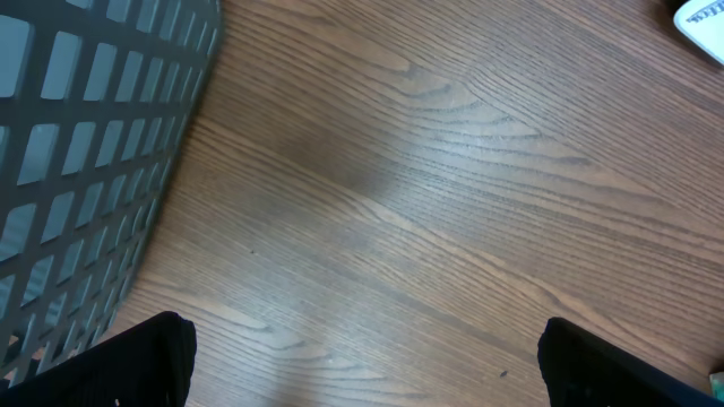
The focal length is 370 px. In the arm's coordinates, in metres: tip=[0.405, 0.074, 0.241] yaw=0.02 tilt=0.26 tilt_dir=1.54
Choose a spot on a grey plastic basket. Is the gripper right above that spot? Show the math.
Grey plastic basket: pixel (106, 58)
Spot straight below the gripper: (360, 187)
Error right in the picture ~ -0.112 m
Error up in the picture ~ 0.082 m
Picture right, in the arm's axes = (cos(yaw), sin(yaw)) = (cos(0.02), sin(0.02)) = (1.000, 0.020)
Picture up, in the arm's axes = (-sin(yaw), cos(yaw)) = (-0.020, 1.000)
Move = error right * picture right + error up * picture up = -0.112 * (1.000, 0.020) + 0.082 * (-0.020, 1.000) = (-0.114, 0.080) m
Goal = tip + move = (0.405, 0.074) + (-0.114, 0.080) = (0.291, 0.154) m
Distance to move = sqrt((-0.114)**2 + 0.080**2) = 0.139 m
Lined up (within 0.02 m)? 0.139 >= 0.02, so no
